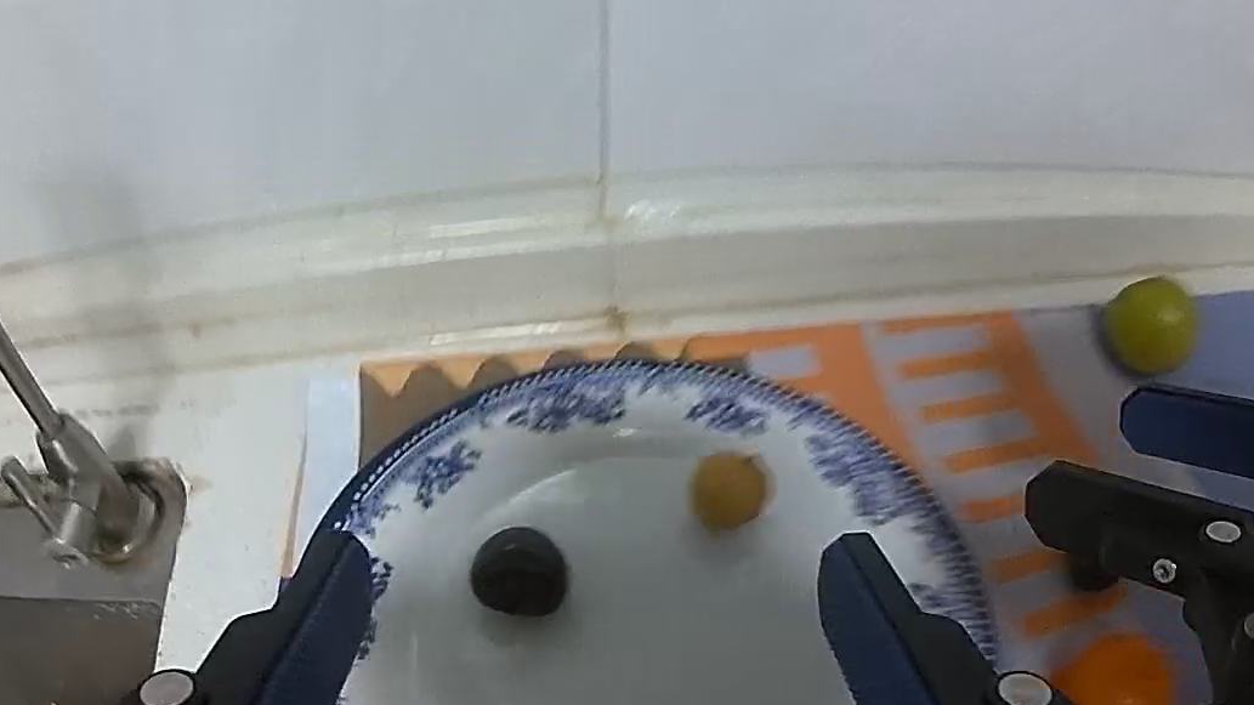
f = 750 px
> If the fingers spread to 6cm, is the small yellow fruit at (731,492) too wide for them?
no
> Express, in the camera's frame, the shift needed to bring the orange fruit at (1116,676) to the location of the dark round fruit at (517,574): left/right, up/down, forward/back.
left: 18cm / up: 3cm / forward: 4cm
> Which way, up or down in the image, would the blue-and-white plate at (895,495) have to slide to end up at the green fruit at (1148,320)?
up
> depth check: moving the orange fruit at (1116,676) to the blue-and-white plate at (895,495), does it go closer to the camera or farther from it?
farther
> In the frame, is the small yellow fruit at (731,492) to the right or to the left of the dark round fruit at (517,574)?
right
